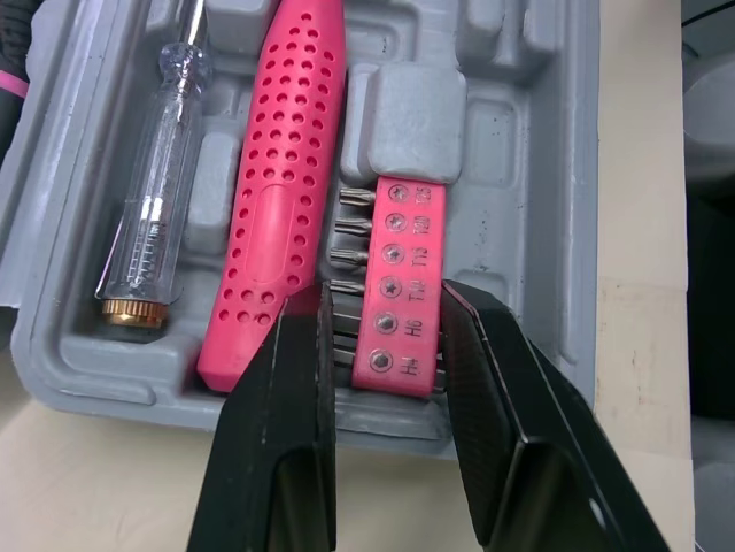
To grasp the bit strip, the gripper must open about 0.6 in.
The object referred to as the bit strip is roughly 1.9 in long.
